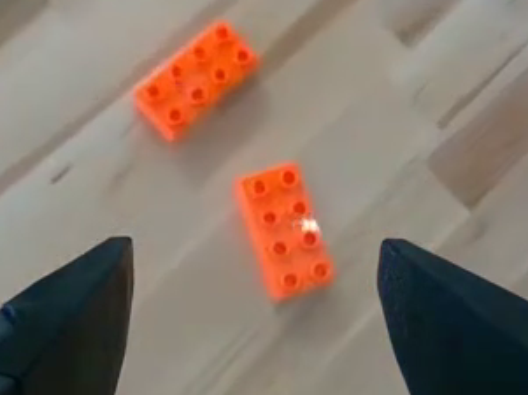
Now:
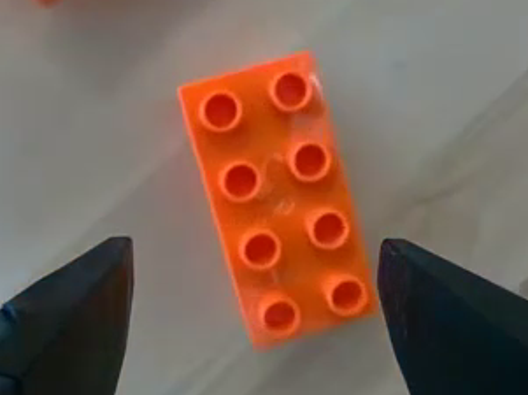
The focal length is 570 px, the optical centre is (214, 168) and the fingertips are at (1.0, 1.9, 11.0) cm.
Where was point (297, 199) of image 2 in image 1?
[294, 226]
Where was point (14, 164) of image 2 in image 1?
[156, 220]
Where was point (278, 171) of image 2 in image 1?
[285, 214]
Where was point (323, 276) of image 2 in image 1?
[308, 261]
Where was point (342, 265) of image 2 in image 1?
[317, 256]
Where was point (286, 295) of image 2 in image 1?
[292, 270]
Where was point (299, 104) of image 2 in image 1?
[292, 184]
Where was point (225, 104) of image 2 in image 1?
[260, 185]
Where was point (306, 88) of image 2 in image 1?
[295, 177]
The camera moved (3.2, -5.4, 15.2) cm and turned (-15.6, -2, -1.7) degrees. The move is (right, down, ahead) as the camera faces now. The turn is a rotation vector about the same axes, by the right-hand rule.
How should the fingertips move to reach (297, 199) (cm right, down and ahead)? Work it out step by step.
Same point in image 1: (294, 226)
Lens distortion: small
Corrected for the turn = (294, 226) rotated by (15.6, 2, 1.7) degrees = (316, 72)
Parallax in y = 72 - 199 = -127 px
Pixels from centre = 72 - 168 = -96 px
Depth = (focal length * move down - pixels from centre * move ahead) / parallax = (570 * (-5.4) - (-96) * 15.2) / (-127) = (-3078 - (-1459.2)) / (-127) = -1618.8 / (-127) = 12.7 cm
Right of the camera = (x - centre x) * depth / focal length = (297 - 214) * 12.7 / 570 = 1.8 cm
Down from the camera = (y - centre y) * depth / focal length = (199 - 168) * 12.7 / 570 = 0.7 cm
Offset = (right, down, depth) - fingertips = (1.8, 0.7, 12.7) - (1.0, 1.9, 11.0) = (0.8, -1.2, 1.7) cm
Between the fingers? no
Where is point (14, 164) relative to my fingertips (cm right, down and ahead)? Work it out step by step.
Same point in image 1: (156, 220)
Lens distortion: small
Corrected for the turn = (156, 220) rotated by (15.6, 2, 1.7) degrees = (176, 62)
Parallax in x = 176 - 14 = 162 px
Pixels from centre = 176 - 214 = -38 px
Depth = (focal length * move right - pixels from centre * move ahead) / parallax = (570 * 3.2 - (-38) * 15.2) / 162 = (1824 - (-577.6)) / 162 = 2401.6 / 162 = 14.8 cm
Right of the camera = (x - centre x) * depth / focal length = (14 - 214) * 14.8 / 570 = -5.2 cm
Down from the camera = (y - centre y) * depth / focal length = (164 - 168) * 14.8 / 570 = -0.1 cm
Offset = (right, down, depth) - fingertips = (-5.2, -0.1, 14.8) - (1.0, 1.9, 11.0) = (-6.2, -2.0, 3.8) cm
Between the fingers? no
